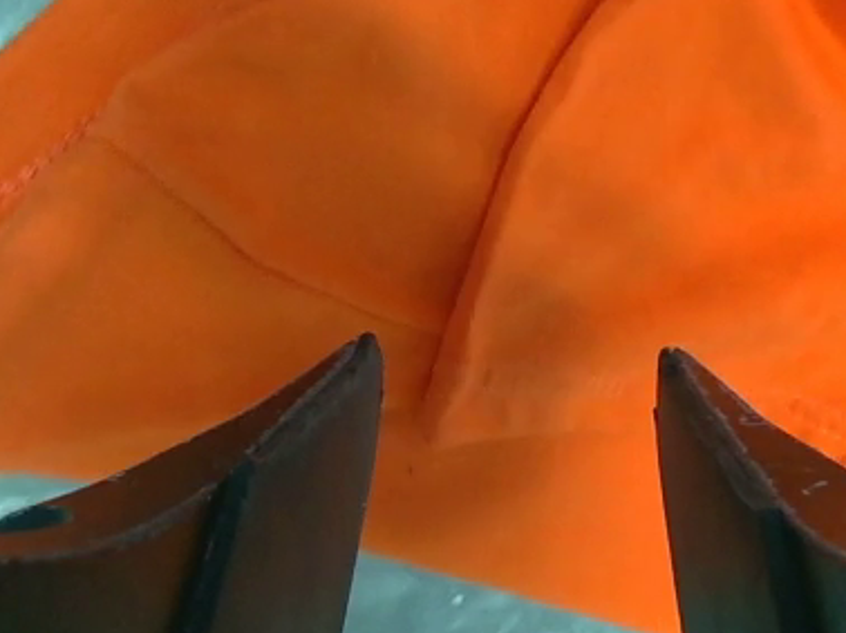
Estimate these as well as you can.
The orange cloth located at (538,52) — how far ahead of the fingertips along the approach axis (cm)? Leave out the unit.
6.2
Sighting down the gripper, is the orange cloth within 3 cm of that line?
yes
